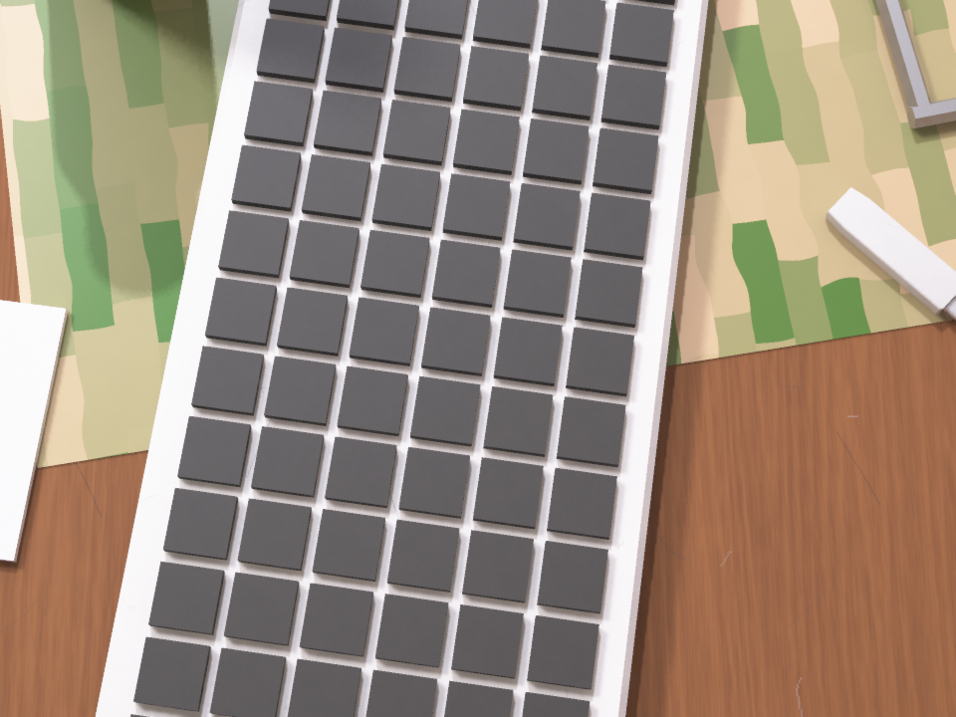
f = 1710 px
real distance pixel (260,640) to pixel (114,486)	62 mm.
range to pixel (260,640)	423 mm.
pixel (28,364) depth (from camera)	456 mm.
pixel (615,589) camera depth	430 mm.
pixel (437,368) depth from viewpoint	444 mm.
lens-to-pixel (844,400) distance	460 mm.
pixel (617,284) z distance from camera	450 mm.
